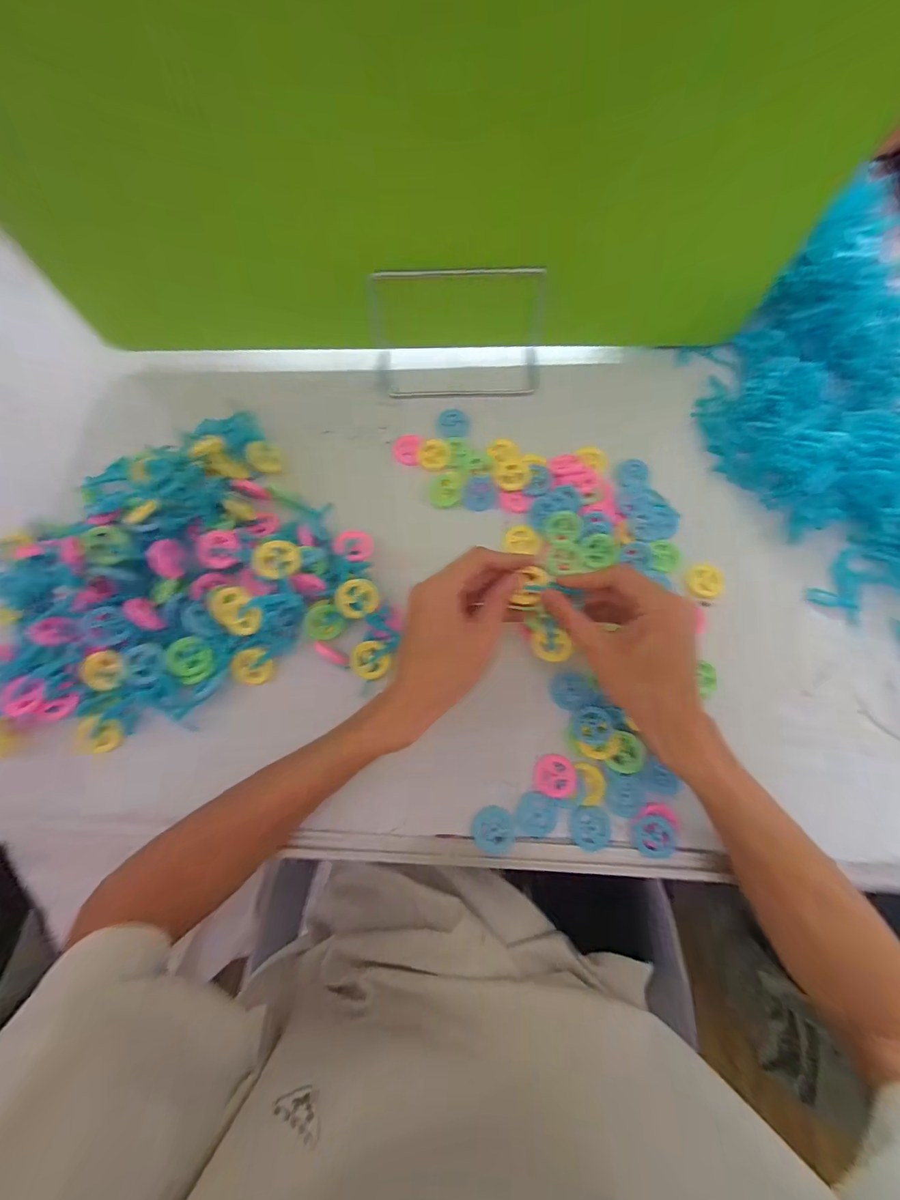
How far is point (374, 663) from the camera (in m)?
0.344
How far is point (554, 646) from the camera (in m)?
0.327
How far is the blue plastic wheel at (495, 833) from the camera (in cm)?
32.2
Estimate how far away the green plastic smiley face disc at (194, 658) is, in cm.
34.3
